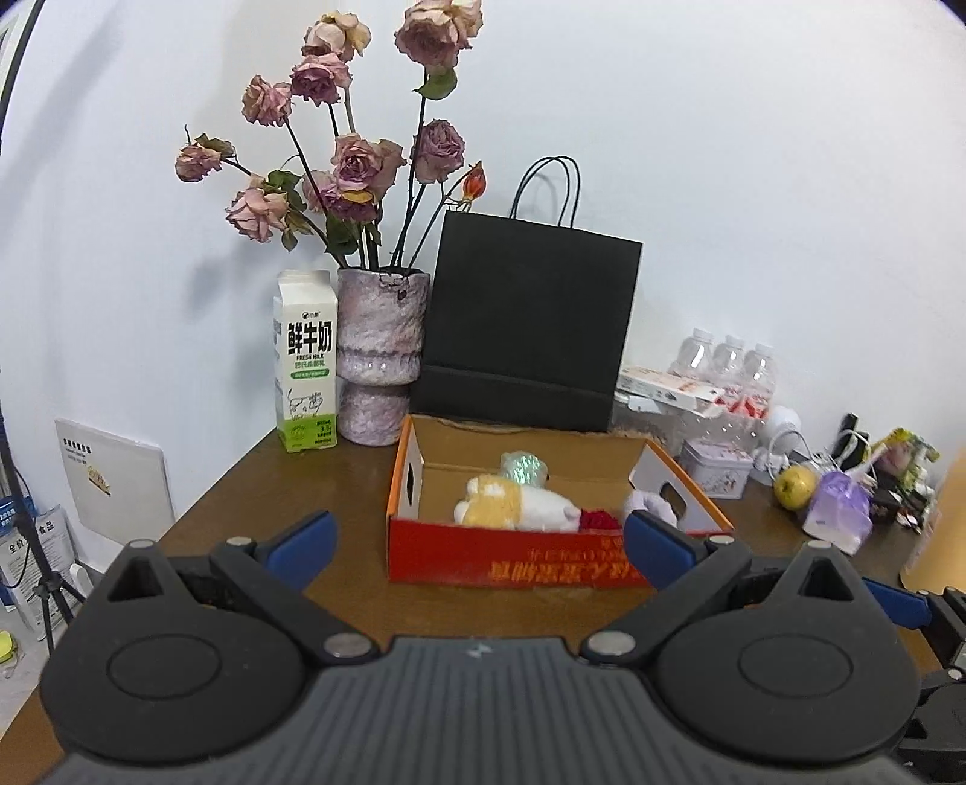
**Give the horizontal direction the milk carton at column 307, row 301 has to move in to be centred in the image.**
right

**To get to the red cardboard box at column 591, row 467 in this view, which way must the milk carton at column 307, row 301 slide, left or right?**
right

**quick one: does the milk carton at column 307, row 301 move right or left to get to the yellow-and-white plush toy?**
right

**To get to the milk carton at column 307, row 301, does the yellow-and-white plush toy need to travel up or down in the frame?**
up

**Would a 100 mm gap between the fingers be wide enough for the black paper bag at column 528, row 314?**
no

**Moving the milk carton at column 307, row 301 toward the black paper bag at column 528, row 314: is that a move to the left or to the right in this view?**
right

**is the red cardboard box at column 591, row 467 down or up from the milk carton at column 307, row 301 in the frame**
down

